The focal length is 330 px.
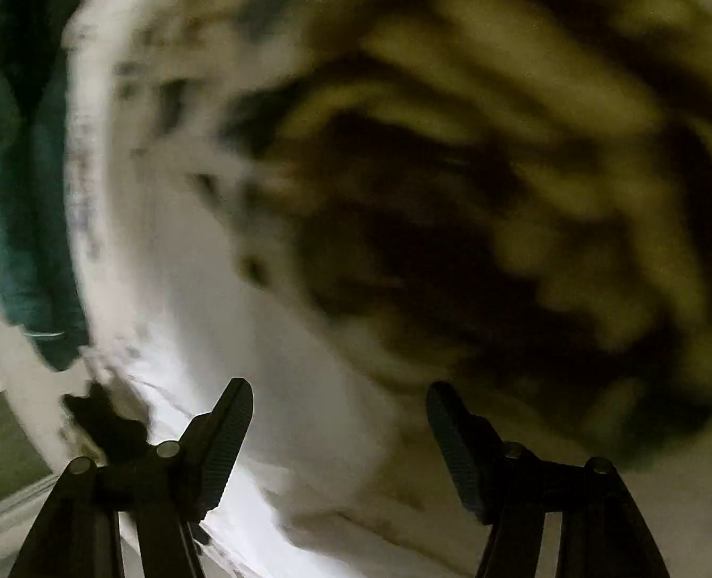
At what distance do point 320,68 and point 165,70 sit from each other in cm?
12.2

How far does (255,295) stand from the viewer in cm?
14.4

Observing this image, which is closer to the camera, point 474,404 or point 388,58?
point 388,58

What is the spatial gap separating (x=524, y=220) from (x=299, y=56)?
0.310 feet

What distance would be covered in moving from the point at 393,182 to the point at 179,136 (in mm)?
126

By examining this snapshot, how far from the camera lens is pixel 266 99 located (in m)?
0.109

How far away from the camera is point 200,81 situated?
0.408ft

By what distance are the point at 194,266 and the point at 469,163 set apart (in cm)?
14.7

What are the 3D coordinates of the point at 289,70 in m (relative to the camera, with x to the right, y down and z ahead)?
(-0.023, -0.082, 0.100)

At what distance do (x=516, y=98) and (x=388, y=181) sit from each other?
4.7cm

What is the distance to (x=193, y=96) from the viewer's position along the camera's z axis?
0.425 feet

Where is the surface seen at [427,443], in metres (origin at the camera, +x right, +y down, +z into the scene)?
(0.029, 0.061, 0.117)

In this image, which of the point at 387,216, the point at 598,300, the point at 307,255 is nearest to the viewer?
the point at 598,300

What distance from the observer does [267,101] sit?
4.29 inches

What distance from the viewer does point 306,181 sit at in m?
0.111

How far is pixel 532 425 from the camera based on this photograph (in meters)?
0.092

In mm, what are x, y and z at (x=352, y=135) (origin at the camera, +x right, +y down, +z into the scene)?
(-1, -49, 97)

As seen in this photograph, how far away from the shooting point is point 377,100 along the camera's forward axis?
8.8 centimetres

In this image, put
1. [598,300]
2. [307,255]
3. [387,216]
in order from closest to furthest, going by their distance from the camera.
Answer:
[598,300] < [387,216] < [307,255]

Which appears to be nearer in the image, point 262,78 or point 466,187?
point 466,187

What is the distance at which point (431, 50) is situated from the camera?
0.074 m

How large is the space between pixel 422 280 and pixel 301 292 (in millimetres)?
51
